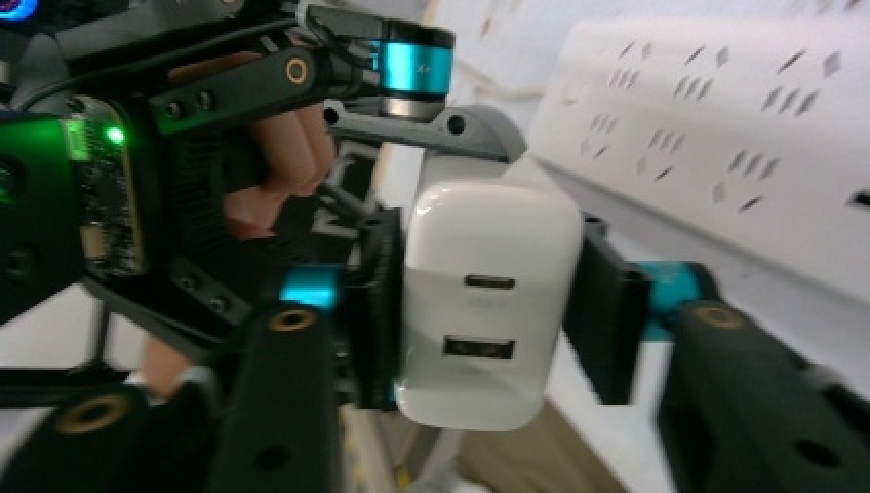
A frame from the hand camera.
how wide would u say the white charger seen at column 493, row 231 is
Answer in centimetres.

3.2

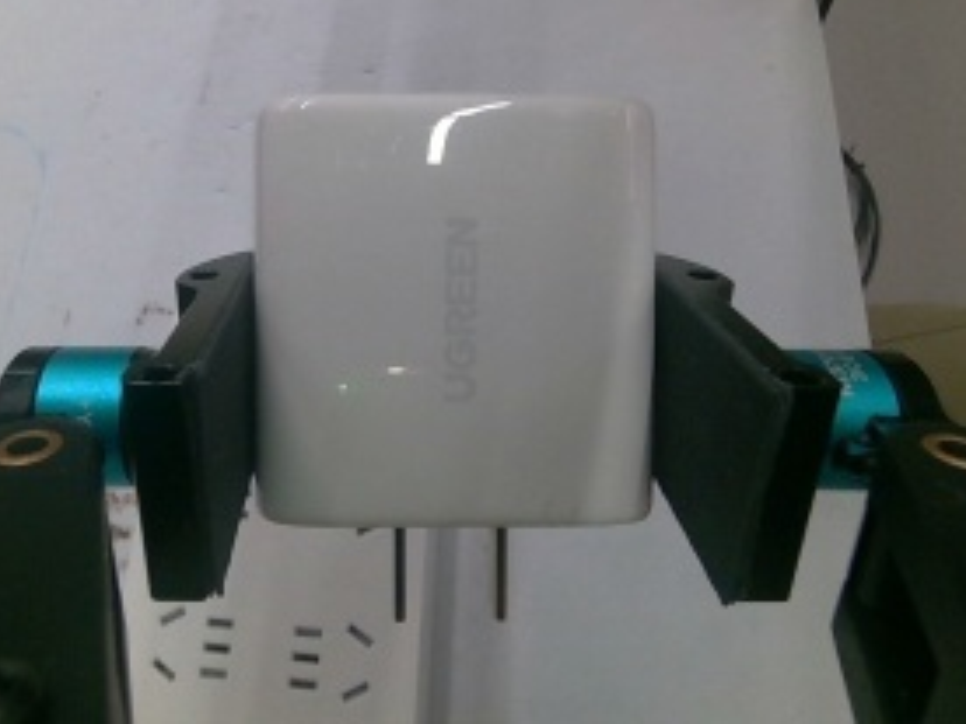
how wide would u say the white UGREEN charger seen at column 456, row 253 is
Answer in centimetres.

4.7

